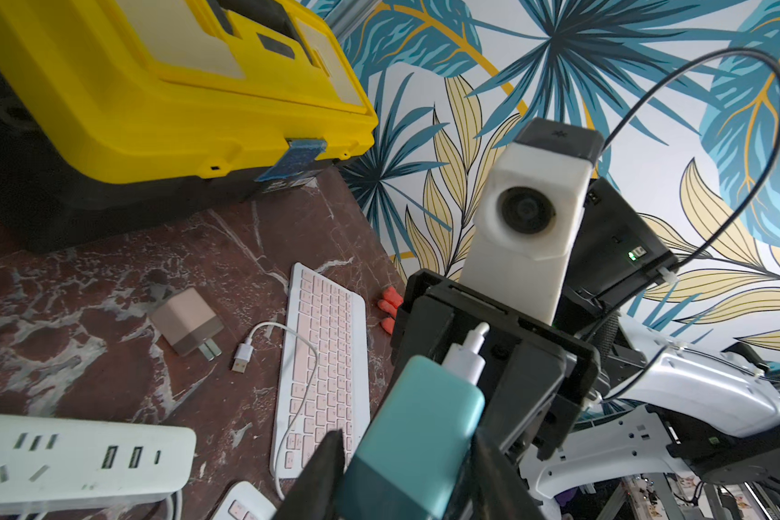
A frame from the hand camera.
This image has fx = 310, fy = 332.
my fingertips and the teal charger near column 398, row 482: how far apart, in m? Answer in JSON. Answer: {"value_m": 0.02}
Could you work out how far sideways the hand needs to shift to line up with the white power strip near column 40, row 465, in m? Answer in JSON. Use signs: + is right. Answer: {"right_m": -0.21}
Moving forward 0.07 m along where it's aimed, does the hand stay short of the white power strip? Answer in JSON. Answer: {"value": false}
